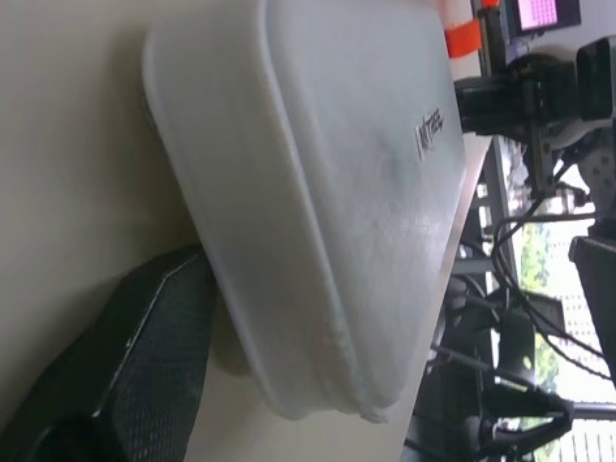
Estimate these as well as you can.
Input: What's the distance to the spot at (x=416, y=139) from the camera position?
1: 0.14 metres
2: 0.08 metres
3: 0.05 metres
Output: 1
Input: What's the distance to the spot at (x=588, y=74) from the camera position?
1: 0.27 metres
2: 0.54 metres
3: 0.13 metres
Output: 1
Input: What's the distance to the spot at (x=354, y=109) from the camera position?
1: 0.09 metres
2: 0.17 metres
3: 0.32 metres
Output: 1
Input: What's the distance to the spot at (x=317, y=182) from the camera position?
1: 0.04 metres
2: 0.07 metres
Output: 2
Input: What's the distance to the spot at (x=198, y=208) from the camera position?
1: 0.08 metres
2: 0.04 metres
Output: 1
